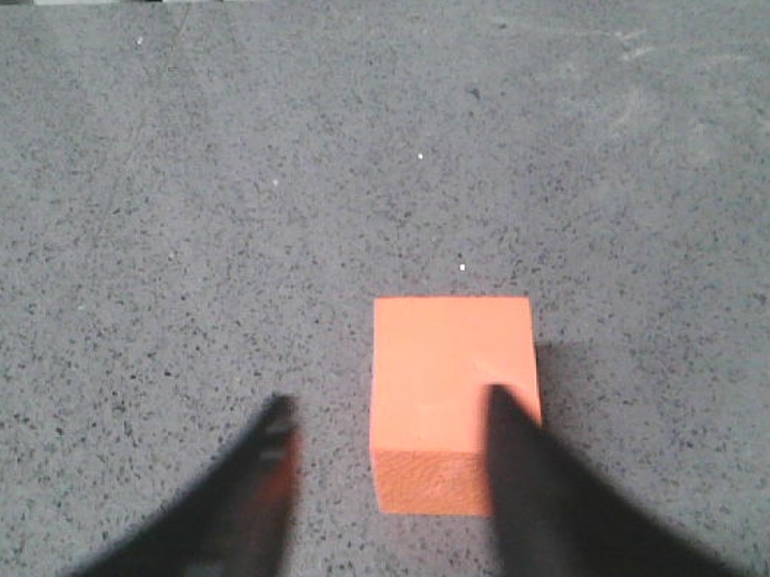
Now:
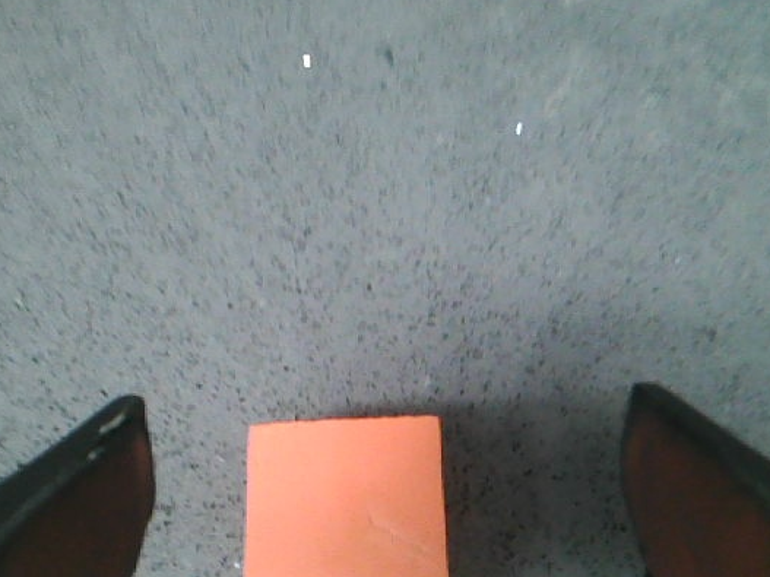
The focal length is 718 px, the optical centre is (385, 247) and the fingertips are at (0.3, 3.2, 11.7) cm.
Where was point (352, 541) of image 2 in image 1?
[460, 378]
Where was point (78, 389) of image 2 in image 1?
[217, 320]
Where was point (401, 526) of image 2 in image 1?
[499, 369]
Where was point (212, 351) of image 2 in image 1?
[328, 297]
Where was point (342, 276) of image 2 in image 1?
[437, 247]
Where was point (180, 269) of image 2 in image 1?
[303, 238]
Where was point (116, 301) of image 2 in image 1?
[250, 259]
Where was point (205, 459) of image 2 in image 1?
[321, 375]
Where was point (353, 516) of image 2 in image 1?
[460, 362]
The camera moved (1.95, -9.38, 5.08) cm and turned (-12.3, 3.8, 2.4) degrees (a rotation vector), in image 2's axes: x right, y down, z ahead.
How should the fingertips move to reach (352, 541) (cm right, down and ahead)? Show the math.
Match in image 1: (460, 378)
Lens distortion: small
With the camera's turn undone = (460, 378) rotated by (12.3, -3.8, -2.4) degrees = (413, 220)
Parallax in y = 220 - 541 = -321 px
Pixels from centre = 220 - 247 = -27 px
Depth = (focal length × move down - pixels from centre × move ahead) / parallax = (718 × (-9.38) - (-27) × 5.08) / (-321) = (-6734.84 - (-137.16)) / (-321) = -6597.68 / (-321) = 20.6 cm
Right of the camera = (x - centre x) × depth / focal length = (352 - 385) × 20.6 / 718 = -0.9 cm
Down from the camera = (y - centre y) × depth / focal length = (541 - 247) × 20.6 / 718 = 8.4 cm
From the fingertips = (right, down, depth) - fingertips = (-0.9, 8.4, 20.6) - (0.3, 3.2, 11.7) = (-1.2, 5.2, 8.9) cm
Between the fingers? no
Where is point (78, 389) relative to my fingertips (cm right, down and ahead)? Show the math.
Match in image 1: (217, 320)
Lens distortion: small
With the camera's turn undone = (217, 320) rotated by (12.3, -3.8, -2.4) degrees = (166, 173)
Parallax in y = 173 - 389 = -216 px
Pixels from centre = 173 - 247 = -74 px
Depth = (focal length × move down - pixels from centre × move ahead) / parallax = (718 × (-9.38) - (-74) × 5.08) / (-216) = (-6734.84 - (-375.92)) / (-216) = -6358.92 / (-216) = 29.4 cm
Right of the camera = (x - centre x) × depth / focal length = (78 - 385) × 29.4 / 718 = -12.6 cm
Down from the camera = (y - centre y) × depth / focal length = (389 - 247) × 29.4 / 718 = 5.8 cm
From the fingertips = (right, down, depth) - fingertips = (-12.6, 5.8, 29.4) - (0.3, 3.2, 11.7) = (-12.9, 2.6, 17.7) cm
Between the fingers? no
